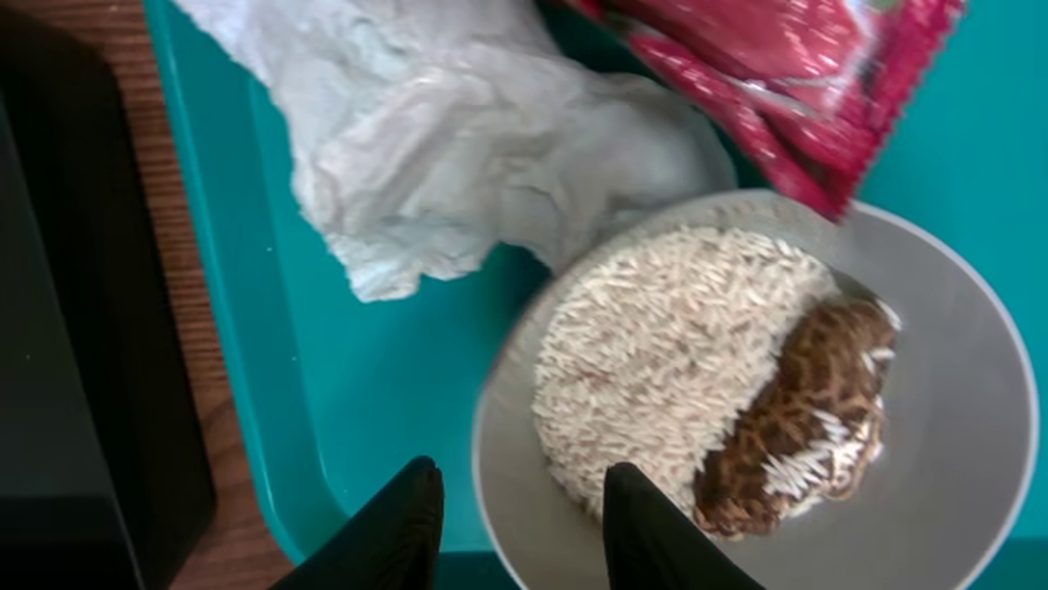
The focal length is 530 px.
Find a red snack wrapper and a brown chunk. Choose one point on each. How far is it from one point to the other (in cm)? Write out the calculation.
Red snack wrapper: at (770, 66), depth ≈ 9.7 cm
Brown chunk: at (801, 417), depth ≈ 12.8 cm
Gap across the image ≈ 7.4 cm
Depth gap = 12.8 - 9.7 = 3.1 cm
Distance = √(gap across the image² + depth gap²) = √(7.4² + 3.1²) = 8.0 cm
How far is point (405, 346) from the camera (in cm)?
16.8
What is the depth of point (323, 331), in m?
0.17
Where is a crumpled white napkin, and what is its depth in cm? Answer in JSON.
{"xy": [459, 148], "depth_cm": 13.0}
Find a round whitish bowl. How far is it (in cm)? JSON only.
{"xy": [983, 343], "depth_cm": 11.7}
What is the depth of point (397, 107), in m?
0.12
